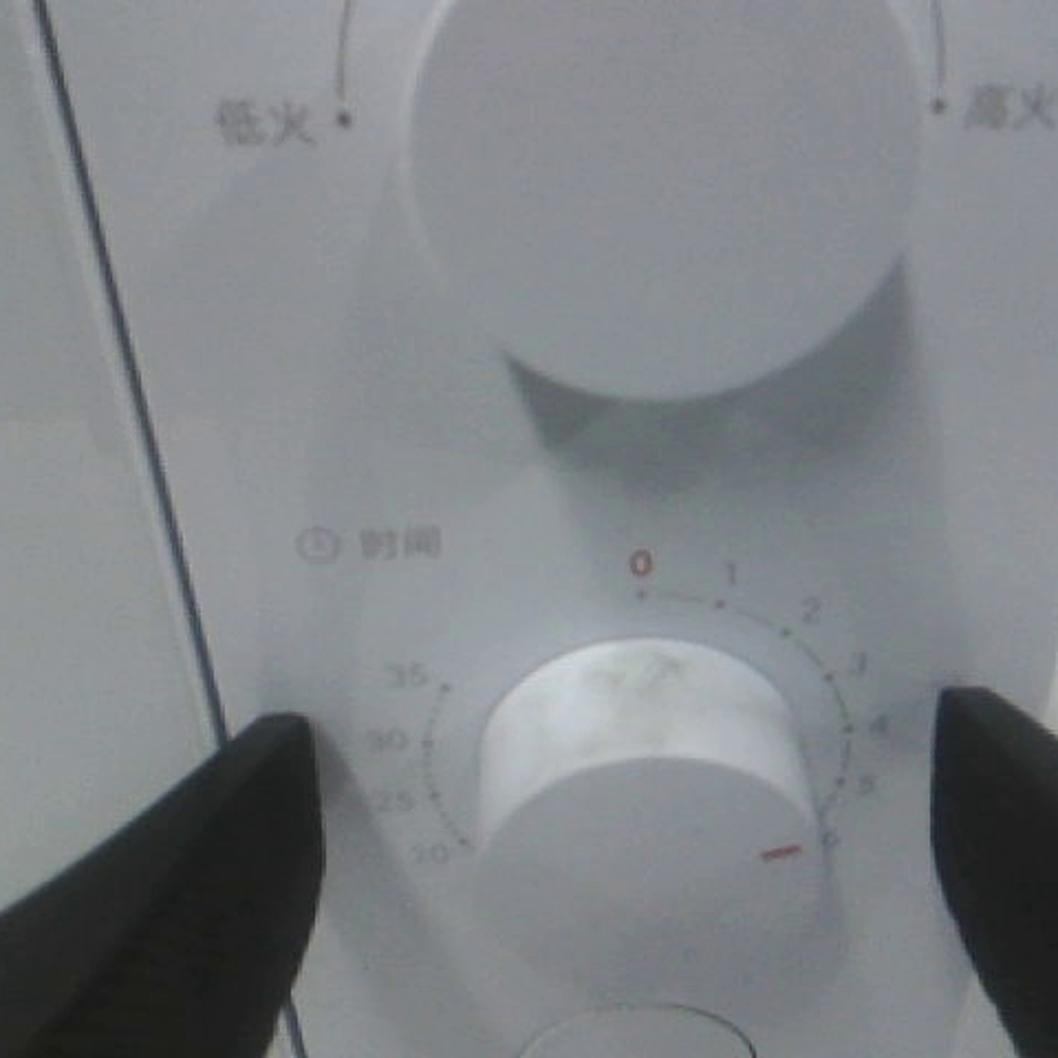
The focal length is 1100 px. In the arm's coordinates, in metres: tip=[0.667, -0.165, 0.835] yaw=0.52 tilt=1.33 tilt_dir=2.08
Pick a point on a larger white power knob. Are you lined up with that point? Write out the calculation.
Larger white power knob: at (666, 177)
Going straight down, the gripper lands at: (657, 861)
Gap right in the image: about -0.007 m
Gap up in the image: about 0.002 m
Image right, in the arm's axes = (cos(yaw), sin(yaw)) = (cos(0.52), sin(0.52)) = (0.868, 0.497)
Image up, in the arm's axes = (-sin(yaw), cos(yaw)) = (-0.497, 0.868)
Move = gap right * image right + gap up * image up = -0.007 * (0.868, 0.497) + 0.002 * (-0.497, 0.868) = (-0.007, -0.002) m
Target = tip + move = (0.667, -0.165) + (-0.007, -0.002) = (0.660, -0.167) m
Length of the move = sqrt((-0.007)^2 + (-0.002)^2) = 0.007 m
Lined up (within 0.02 m)? 0.007 < 0.02, so yes
